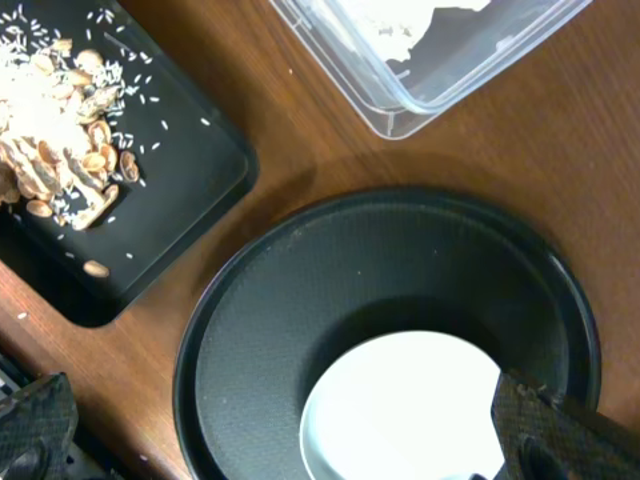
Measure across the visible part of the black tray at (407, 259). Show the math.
Actual size ≈ 33.5 cm
Opposite edges: (175, 373), (572, 277)
Size in pixels = √((572 − 175)² + (373 − 277)²) = 408 px
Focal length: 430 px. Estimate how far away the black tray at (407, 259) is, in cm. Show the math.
Distance from the camera = focal length × actual size ÷ size in pixels = 430 × 33.5 ÷ 408 = 35.3 cm
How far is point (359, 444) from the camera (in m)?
0.388
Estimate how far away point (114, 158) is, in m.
0.329
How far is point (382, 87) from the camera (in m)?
0.328
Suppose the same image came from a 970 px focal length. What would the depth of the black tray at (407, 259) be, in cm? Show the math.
Distance from the camera = focal length × actual size ÷ size in pixels = 970 × 33.5 ÷ 408 = 79.6 cm
